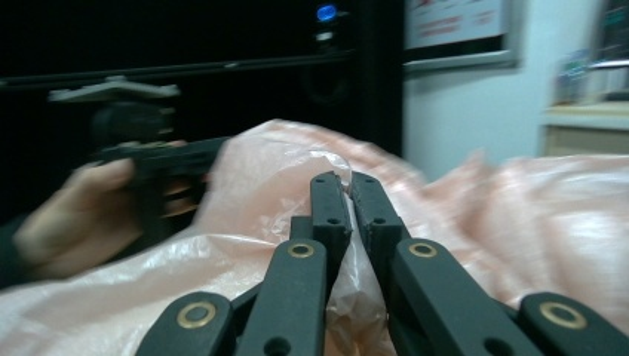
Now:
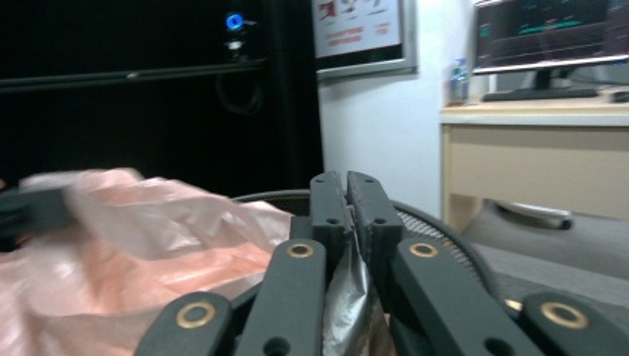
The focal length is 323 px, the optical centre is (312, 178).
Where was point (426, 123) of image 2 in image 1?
[525, 124]
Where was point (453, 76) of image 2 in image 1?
[564, 71]
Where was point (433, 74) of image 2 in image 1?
[540, 69]
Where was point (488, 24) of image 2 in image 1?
[622, 8]
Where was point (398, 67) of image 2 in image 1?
[497, 60]
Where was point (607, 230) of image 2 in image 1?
out of view
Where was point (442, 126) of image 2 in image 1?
[546, 128]
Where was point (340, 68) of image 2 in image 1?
[431, 61]
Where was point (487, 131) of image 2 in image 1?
[604, 136]
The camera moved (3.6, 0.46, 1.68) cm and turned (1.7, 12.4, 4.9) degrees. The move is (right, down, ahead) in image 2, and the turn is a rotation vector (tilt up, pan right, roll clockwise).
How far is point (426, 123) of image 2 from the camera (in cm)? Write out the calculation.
Same point in image 1: (525, 124)
Lens distortion: small
Corrected for the turn = (525, 124) rotated by (-1.7, -12.4, -4.9) degrees = (431, 126)
Disparity in x = 431 - 426 = 5 px, too small to triangulate
Estimated depth ≈ 154.3 cm
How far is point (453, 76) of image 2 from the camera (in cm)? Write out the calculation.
Same point in image 1: (564, 71)
Lens distortion: small
Corrected for the turn = (564, 71) rotated by (-1.7, -12.4, -4.9) degrees = (457, 78)
Disparity in x = 457 - 453 = 4 px, too small to triangulate
Estimated depth ≈ 148.0 cm
